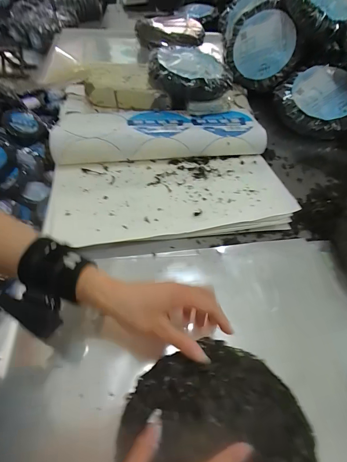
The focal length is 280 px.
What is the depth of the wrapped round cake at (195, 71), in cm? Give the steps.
Edge pixels: (148, 74), (232, 75)
Actual size ≈ 20.2 cm
Size in pixels = √((232 − 148)² + (75 − 74)²) = 84 px
Distance = focal length × actual size ÷ size in pixels = 280 × 20.2 ÷ 84 = 67.3 cm
